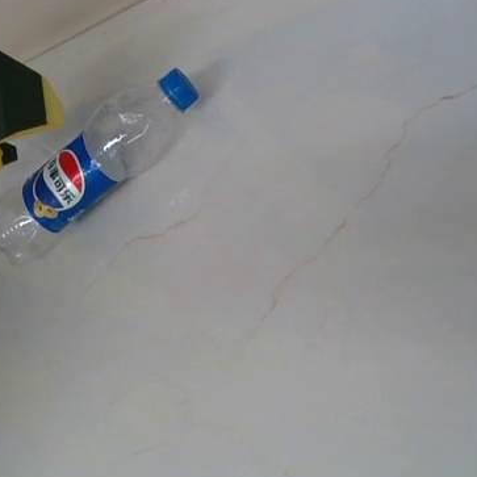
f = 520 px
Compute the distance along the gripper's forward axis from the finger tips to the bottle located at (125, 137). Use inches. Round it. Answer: about 14 in
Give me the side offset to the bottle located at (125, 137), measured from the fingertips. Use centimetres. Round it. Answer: left by 9 cm
